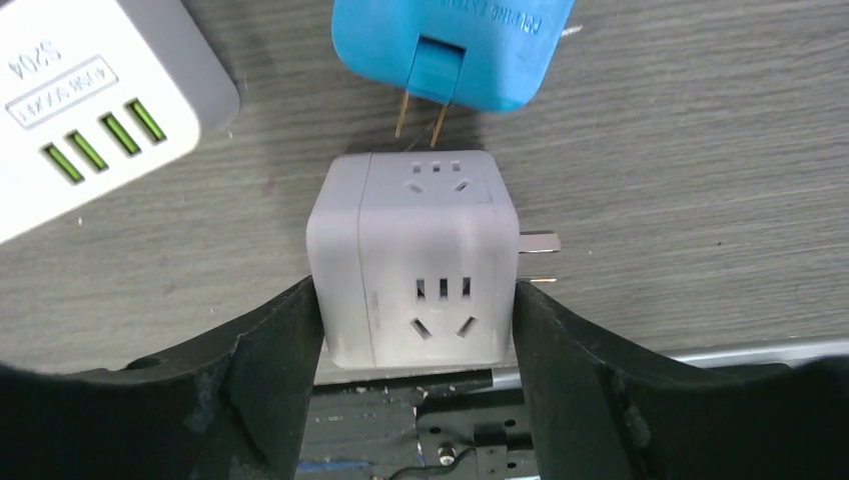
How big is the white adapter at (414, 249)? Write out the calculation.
True size ≈ 7.0 cm
Opposite edges: (412, 153), (418, 365)
Size in pixels = √((418 − 412)² + (365 − 153)²) = 212 px
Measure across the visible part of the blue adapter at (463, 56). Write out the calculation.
True size ≈ 6.3 cm
Opposite edges: (338, 56), (552, 56)
Size in pixels = 552 − 338 = 214 px
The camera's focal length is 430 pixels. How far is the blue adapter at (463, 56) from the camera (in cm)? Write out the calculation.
Depth = focal length × true size ÷ size in pixels = 430 × 6.3 ÷ 214 = 12.7 cm
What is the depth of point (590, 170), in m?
0.17
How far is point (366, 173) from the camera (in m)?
0.14
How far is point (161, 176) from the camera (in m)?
0.16
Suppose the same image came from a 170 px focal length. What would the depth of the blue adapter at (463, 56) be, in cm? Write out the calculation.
Depth = focal length × true size ÷ size in pixels = 170 × 6.3 ÷ 214 = 5.0 cm
